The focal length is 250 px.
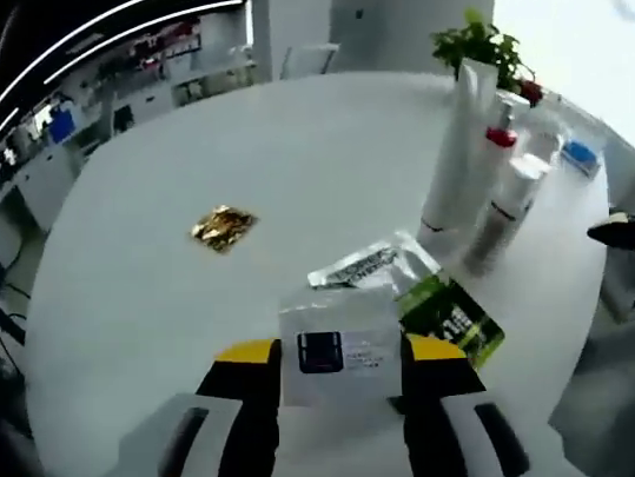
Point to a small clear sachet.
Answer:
(339, 340)

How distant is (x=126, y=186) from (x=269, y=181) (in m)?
0.318

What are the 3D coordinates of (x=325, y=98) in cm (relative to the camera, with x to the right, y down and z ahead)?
(2.0, -41.2, 65.4)

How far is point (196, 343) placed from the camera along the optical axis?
0.620ft

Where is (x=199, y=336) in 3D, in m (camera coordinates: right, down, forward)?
(-0.106, 0.087, 0.194)

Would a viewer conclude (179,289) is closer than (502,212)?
No

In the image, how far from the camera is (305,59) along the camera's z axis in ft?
3.088

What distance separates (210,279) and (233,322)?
0.057 meters

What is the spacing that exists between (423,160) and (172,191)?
1.374ft

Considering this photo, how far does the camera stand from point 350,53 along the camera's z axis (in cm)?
249.7

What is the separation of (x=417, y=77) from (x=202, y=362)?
1.412m

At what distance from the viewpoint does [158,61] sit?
2884 millimetres

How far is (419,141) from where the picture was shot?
43.2 cm

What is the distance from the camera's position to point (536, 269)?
0.703ft

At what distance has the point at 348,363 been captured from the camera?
0.368ft

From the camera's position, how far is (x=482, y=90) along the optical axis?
0.130m

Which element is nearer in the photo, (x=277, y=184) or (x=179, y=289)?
(x=179, y=289)
